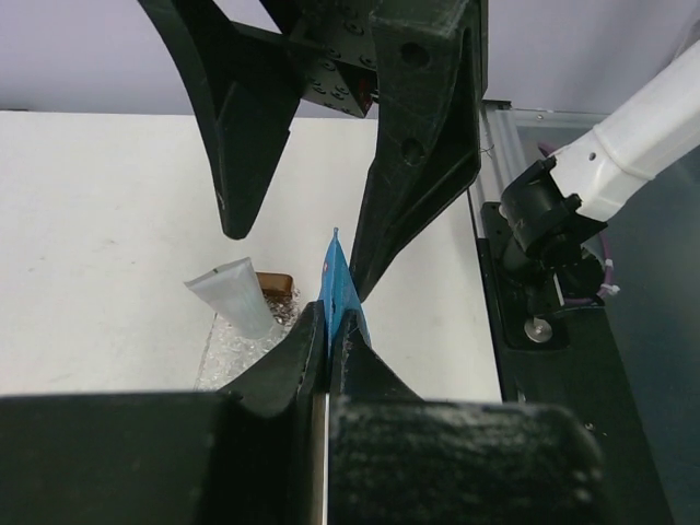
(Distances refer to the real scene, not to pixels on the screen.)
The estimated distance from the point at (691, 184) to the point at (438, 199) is 61.8 centimetres.
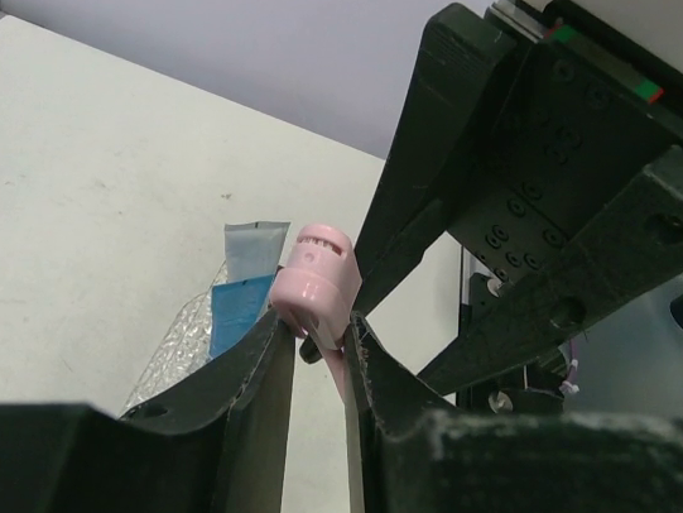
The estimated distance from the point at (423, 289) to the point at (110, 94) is 48.0 centimetres.
